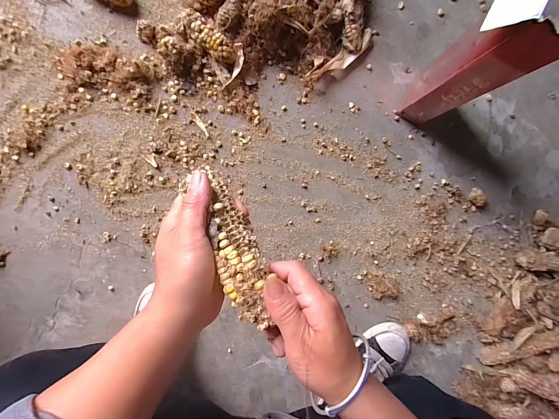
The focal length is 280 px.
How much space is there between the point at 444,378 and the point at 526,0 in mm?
636

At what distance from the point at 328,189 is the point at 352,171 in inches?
2.24

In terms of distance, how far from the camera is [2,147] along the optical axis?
1.649ft

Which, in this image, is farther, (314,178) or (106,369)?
(314,178)

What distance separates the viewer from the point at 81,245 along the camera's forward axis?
1.714 ft

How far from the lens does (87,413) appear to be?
17.3cm

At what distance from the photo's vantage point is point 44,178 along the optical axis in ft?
1.69

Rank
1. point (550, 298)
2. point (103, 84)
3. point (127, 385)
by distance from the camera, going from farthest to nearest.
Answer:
1. point (550, 298)
2. point (103, 84)
3. point (127, 385)

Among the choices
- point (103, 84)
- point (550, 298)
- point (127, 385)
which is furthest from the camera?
point (550, 298)

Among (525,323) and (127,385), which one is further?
(525,323)

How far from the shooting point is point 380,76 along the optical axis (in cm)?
52.9

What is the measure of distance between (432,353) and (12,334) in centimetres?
81.2

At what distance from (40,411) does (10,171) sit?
20.42 inches

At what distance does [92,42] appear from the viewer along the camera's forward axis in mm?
500

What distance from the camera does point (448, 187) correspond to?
54.3 cm

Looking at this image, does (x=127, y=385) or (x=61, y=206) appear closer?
(x=127, y=385)

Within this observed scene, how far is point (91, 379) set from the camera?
18.4cm

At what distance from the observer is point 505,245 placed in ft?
1.84

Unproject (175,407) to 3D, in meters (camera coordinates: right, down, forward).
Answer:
(-0.194, 0.367, 0.522)

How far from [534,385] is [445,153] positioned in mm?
463

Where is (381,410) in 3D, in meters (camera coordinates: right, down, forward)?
(0.071, 0.140, 0.196)

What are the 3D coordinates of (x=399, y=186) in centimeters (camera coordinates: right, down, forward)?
(23.1, -4.4, 54.4)

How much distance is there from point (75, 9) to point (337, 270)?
0.67m
